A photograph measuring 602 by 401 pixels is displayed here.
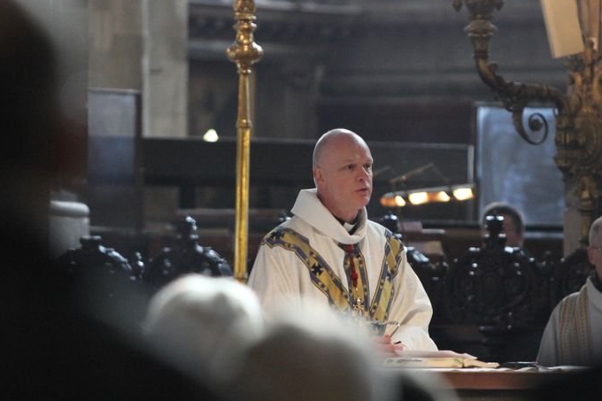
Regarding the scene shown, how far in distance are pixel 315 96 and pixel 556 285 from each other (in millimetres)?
24788

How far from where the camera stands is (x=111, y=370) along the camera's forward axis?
16.7ft

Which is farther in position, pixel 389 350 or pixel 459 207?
pixel 459 207

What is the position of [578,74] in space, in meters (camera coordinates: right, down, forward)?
(1.60, -0.72, 20.17)

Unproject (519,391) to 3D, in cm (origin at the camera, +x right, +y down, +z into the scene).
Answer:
(76, 67, 1218)

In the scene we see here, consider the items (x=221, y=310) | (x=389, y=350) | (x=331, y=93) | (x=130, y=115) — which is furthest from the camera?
(x=331, y=93)

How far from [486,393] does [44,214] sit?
6542 mm

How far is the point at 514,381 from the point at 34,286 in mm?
7094

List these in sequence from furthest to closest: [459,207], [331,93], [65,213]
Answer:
[331,93] > [459,207] > [65,213]

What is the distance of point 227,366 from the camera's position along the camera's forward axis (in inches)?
188

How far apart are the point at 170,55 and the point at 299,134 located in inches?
211

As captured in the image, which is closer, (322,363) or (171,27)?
(322,363)

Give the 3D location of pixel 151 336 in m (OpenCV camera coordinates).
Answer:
(-0.22, 0.21, 5.28)

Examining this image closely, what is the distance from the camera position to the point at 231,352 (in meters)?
4.91

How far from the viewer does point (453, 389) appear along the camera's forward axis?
39.6ft

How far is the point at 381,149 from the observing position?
3071 cm

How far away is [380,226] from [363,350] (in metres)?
10.2

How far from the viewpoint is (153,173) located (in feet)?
97.5

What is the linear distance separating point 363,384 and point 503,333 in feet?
42.9

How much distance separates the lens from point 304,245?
46.9 ft

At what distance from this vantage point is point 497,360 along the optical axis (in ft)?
56.9

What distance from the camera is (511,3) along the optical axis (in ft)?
137
